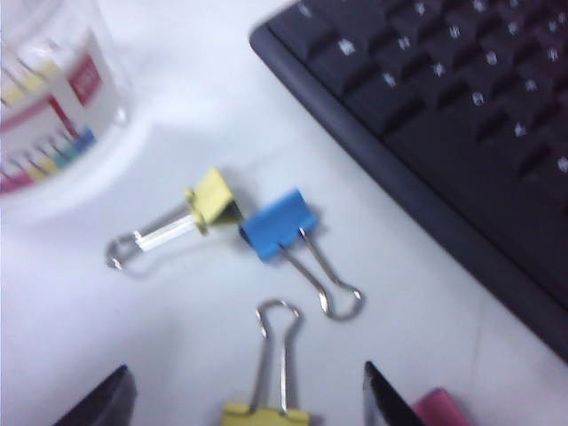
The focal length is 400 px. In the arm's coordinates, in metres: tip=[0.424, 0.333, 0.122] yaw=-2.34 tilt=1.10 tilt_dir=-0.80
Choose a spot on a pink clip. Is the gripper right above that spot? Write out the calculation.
Pink clip: pixel (441, 407)
Spot straight below the gripper: (252, 389)
Gap right in the picture ≈ 0.054 m
Gap up in the picture ≈ -0.004 m
Picture right, in the arm's axes = (cos(yaw), sin(yaw)) = (cos(-2.34), sin(-2.34)) = (-0.696, -0.718)
Picture up, in the arm's axes = (-sin(yaw), cos(yaw)) = (0.718, -0.696)
Move = gap right × picture right + gap up × picture up = 0.054 × (-0.696, -0.718) + (-0.004) × (0.718, -0.696) = (-0.040, -0.036) m
Goal = tip + move = (0.424, 0.333) + (-0.040, -0.036) = (0.384, 0.297) m
Length of the move = √((-0.040)² + (-0.036)²) = 0.054 m
Lined up (within 0.02 m)? 0.054 ≥ 0.02, so no
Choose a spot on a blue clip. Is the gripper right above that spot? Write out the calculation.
Blue clip: pixel (280, 223)
Spot straight below the gripper: (252, 389)
Gap right in the picture ≈ 0.006 m
Gap up in the picture ≈ 0.053 m
Picture right, in the arm's axes = (cos(yaw), sin(yaw)) = (cos(-2.34), sin(-2.34)) = (-0.696, -0.718)
Picture up, in the arm's axes = (-sin(yaw), cos(yaw)) = (0.718, -0.696)
Move = gap right × picture right + gap up × picture up = 0.006 × (-0.696, -0.718) + 0.053 × (0.718, -0.696) = (0.034, -0.041) m
Goal = tip + move = (0.424, 0.333) + (0.034, -0.041) = (0.458, 0.292) m
Length of the move = √(0.034² + (-0.041)²) = 0.053 m
Lined up (within 0.02 m)? 0.053 ≥ 0.02, so no
